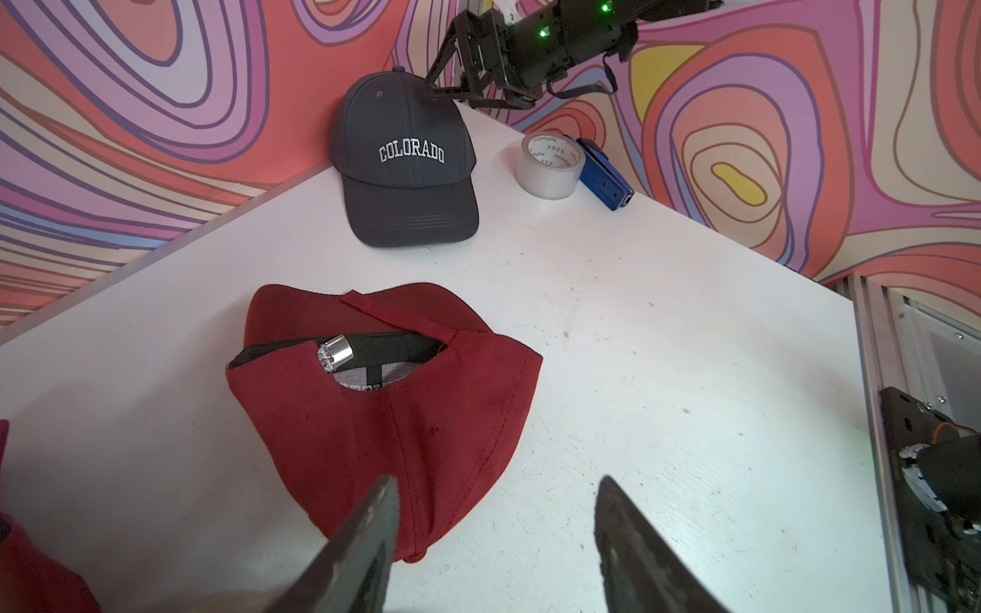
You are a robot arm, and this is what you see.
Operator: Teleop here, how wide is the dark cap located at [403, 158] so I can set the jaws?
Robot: Approx. 175 mm.
